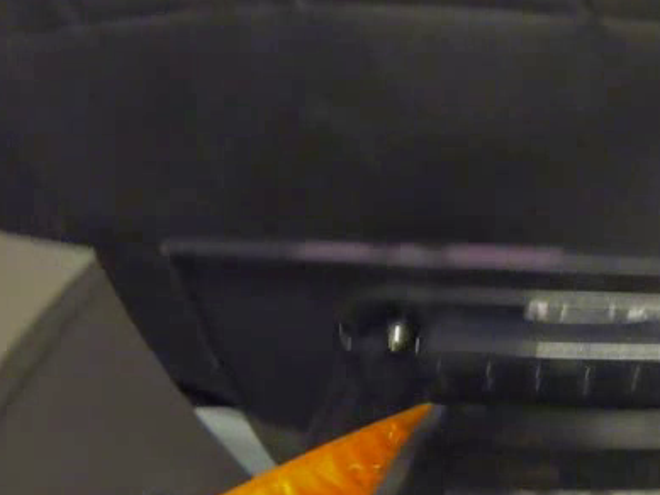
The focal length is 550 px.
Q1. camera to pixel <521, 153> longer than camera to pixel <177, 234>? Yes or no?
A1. No.

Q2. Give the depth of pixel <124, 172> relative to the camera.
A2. Somewhere near 81.9 centimetres.

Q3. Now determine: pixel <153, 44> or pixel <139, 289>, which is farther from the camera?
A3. Pixel <139, 289>, it's more distant.

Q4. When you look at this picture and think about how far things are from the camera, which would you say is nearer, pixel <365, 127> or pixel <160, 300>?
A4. I'd say pixel <365, 127>.

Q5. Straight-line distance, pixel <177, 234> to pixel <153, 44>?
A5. Best guess: 33.2 centimetres.

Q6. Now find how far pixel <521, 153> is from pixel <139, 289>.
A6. About 74.1 centimetres.

